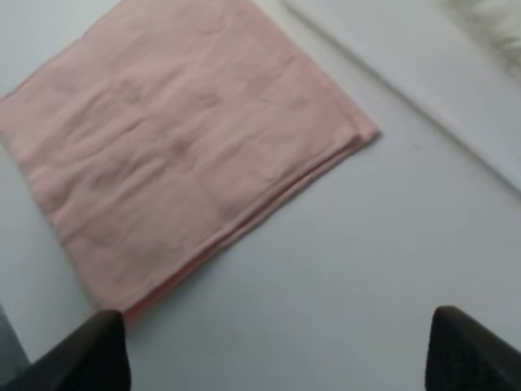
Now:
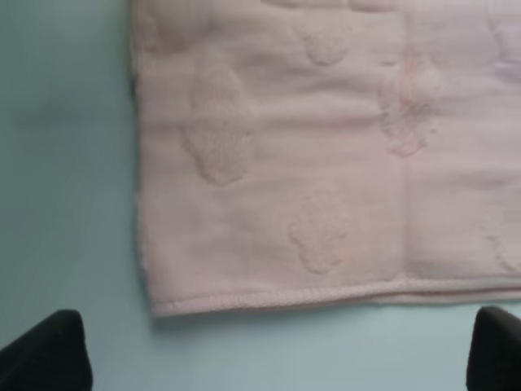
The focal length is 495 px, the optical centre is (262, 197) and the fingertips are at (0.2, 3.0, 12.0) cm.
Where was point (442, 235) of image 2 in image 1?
[230, 187]
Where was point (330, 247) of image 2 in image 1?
[177, 231]
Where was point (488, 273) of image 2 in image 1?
[263, 190]
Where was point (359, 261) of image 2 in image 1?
[197, 229]
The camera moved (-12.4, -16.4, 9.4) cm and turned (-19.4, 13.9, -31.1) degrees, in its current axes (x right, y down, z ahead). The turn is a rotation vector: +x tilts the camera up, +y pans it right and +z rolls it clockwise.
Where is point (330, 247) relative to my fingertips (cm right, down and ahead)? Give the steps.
Same point in image 1: (177, 231)
Lens distortion: small
With the camera's turn undone = (177, 231) rotated by (19.4, -13.9, 31.1) degrees = (85, -28)
Shift in y = -28 - 247 = -275 px
Pixels from centre = -28 - 197 = -225 px
Depth = (focal length * move down - pixels from centre * move ahead) / shift = (495 * (-16.4) - (-225) * 9.4) / (-275) = (-8118 - (-2115)) / (-275) = -6003 / (-275) = 21.8 cm
Right of the camera = (x - centre x) * depth / focal length = (330 - 262) * 21.8 / 495 = 3.0 cm
Down from the camera = (y - centre y) * depth / focal length = (247 - 197) * 21.8 / 495 = 2.2 cm
Offset = (right, down, depth) - fingertips = (3.0, 2.2, 21.8) - (0.2, 3.0, 12.0) = (2.8, -0.8, 9.8) cm
Between the fingers? no
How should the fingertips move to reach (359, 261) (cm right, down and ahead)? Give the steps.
Same point in image 1: (197, 229)
Lens distortion: small
With the camera's turn undone = (197, 229) rotated by (19.4, -13.9, 31.1) degrees = (107, -17)
Shift in y = -17 - 261 = -278 px
Pixels from centre = -17 - 197 = -214 px
Depth = (focal length * move down - pixels from centre * move ahead) / shift = (495 * (-16.4) - (-214) * 9.4) / (-278) = (-8118 - (-2011.6)) / (-278) = -6106.4 / (-278) = 22.0 cm
Right of the camera = (x - centre x) * depth / focal length = (359 - 262) * 22.0 / 495 = 4.3 cm
Down from the camera = (y - centre y) * depth / focal length = (261 - 197) * 22.0 / 495 = 2.8 cm
Offset = (right, down, depth) - fingertips = (4.3, 2.8, 22.0) - (0.2, 3.0, 12.0) = (4.1, -0.2, 10.0) cm
Between the fingers? no
